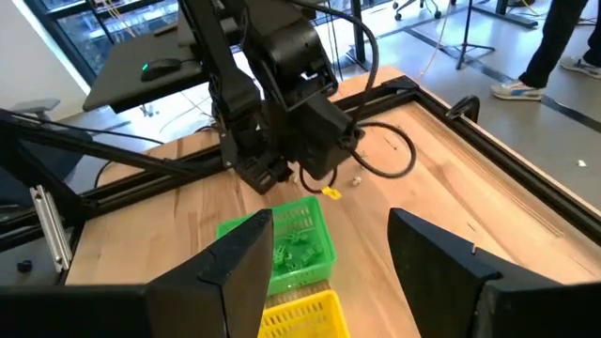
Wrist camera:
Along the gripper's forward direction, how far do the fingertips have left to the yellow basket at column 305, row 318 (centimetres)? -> Still 17.1 cm.
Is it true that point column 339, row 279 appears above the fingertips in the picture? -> No.
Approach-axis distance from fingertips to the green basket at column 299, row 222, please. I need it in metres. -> I'd say 0.305 m.
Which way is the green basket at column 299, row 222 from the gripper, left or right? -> Left, that's it.
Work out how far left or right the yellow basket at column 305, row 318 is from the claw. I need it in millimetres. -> Probably 12 mm to the left.
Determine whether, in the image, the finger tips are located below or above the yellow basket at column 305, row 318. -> The finger tips appear above the yellow basket at column 305, row 318 in the image.
